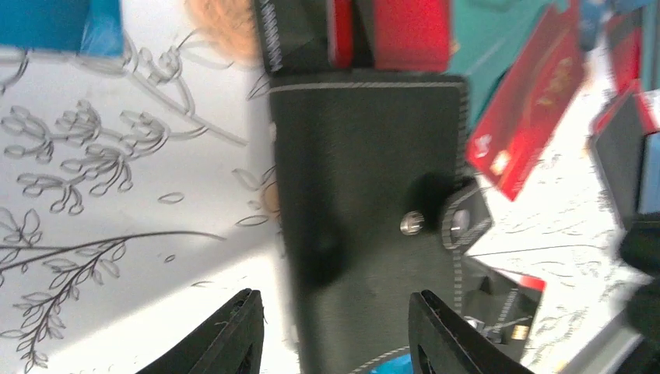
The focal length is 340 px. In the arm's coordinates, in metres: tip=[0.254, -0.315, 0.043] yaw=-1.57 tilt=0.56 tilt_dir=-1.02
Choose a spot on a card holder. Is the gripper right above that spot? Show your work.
Card holder: pixel (370, 125)
Going straight down, the gripper lands at: (311, 282)
Gap right in the image: about 0.020 m
Gap up in the image: about 0.052 m
Image right, in the arm's axes = (cos(yaw), sin(yaw)) = (cos(-1.57), sin(-1.57)) = (0.001, -1.000)
Image up, in the arm's axes = (-sin(yaw), cos(yaw)) = (1.000, 0.001)
Move = gap right * image right + gap up * image up = 0.020 * (0.001, -1.000) + 0.052 * (1.000, 0.001) = (0.052, -0.020) m
Goal = tip + move = (0.254, -0.315) + (0.052, -0.020) = (0.306, -0.335) m
Distance to move = sqrt(0.052^2 + (-0.020)^2) = 0.056 m
Lined up (within 0.02 m)? 0.056 >= 0.02, so no
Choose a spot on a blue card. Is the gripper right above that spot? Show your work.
Blue card: pixel (74, 26)
Going straight down, the gripper lands at: (311, 282)
Gap right in the image: about -0.060 m
Gap up in the image: about 0.078 m
Image right, in the arm's axes = (cos(yaw), sin(yaw)) = (cos(-1.57), sin(-1.57)) = (0.001, -1.000)
Image up, in the arm's axes = (-sin(yaw), cos(yaw)) = (1.000, 0.001)
Move = gap right * image right + gap up * image up = -0.060 * (0.001, -1.000) + 0.078 * (1.000, 0.001) = (0.078, 0.060) m
Goal = tip + move = (0.254, -0.315) + (0.078, 0.060) = (0.332, -0.255) m
Distance to move = sqrt(0.078^2 + 0.060^2) = 0.098 m
Lined up (within 0.02 m)? 0.098 >= 0.02, so no
